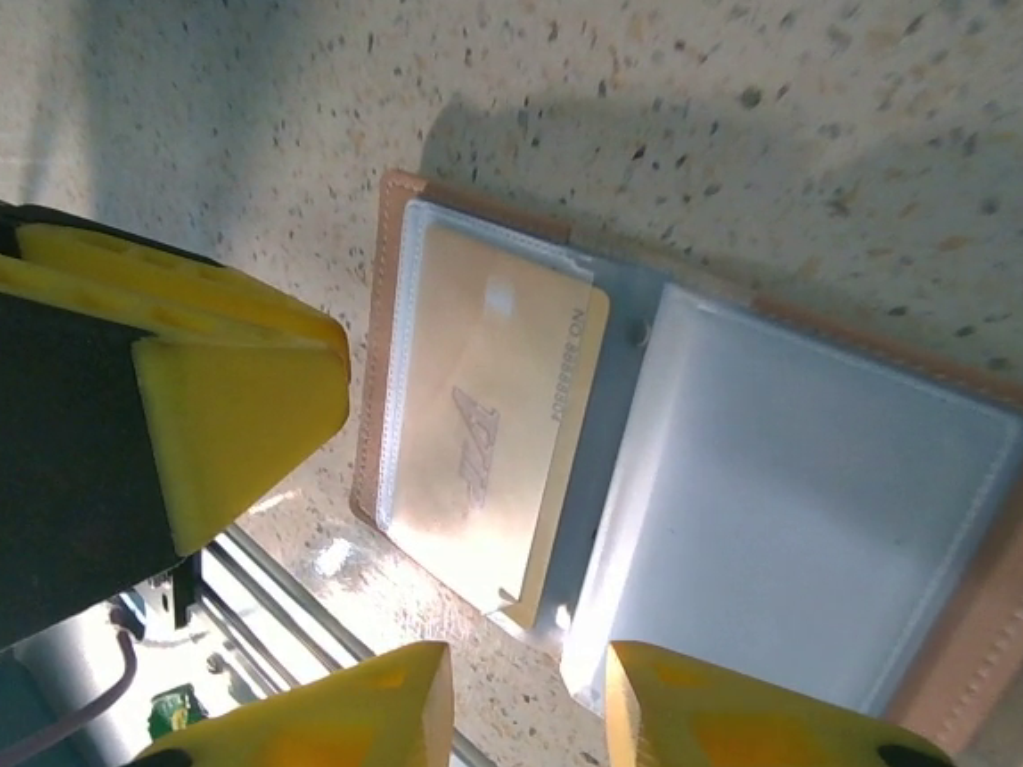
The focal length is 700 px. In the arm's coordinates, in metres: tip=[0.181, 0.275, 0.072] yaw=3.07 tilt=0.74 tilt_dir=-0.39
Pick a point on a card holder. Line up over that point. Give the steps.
Card holder: pixel (877, 557)
Going straight down, the gripper lands at: (706, 549)
Gap right in the picture ≈ 0.029 m
Gap up in the picture ≈ 0.007 m
Picture right, in the arm's axes = (cos(yaw), sin(yaw)) = (cos(3.07), sin(3.07)) = (-0.997, 0.072)
Picture up, in the arm's axes = (-sin(yaw), cos(yaw)) = (-0.072, -0.997)
Move = gap right × picture right + gap up × picture up = 0.029 × (-0.997, 0.072) + 0.007 × (-0.072, -0.997) = (-0.029, -0.005) m
Target = tip + move = (0.181, 0.275) + (-0.029, -0.005) = (0.152, 0.270) m
Distance to move = √((-0.029)² + (-0.005)²) = 0.029 m
Lined up before moving (within 0.02 m)? 0.029 ≥ 0.02, so no
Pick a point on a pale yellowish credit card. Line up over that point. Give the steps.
Pale yellowish credit card: pixel (508, 329)
Going straight down, the gripper lands at: (706, 549)
Gap right in the picture ≈ -0.048 m
Gap up in the picture ≈ 0.039 m
Picture right, in the arm's axes = (cos(yaw), sin(yaw)) = (cos(3.07), sin(3.07)) = (-0.997, 0.072)
Picture up, in the arm's axes = (-sin(yaw), cos(yaw)) = (-0.072, -0.997)
Move = gap right × picture right + gap up × picture up = -0.048 × (-0.997, 0.072) + 0.039 × (-0.072, -0.997) = (0.045, -0.042) m
Target = tip + move = (0.181, 0.275) + (0.045, -0.042) = (0.226, 0.233) m
Distance to move = √(0.045² + (-0.042)²) = 0.062 m
Lined up before moving (within 0.02 m)? 0.062 ≥ 0.02, so no
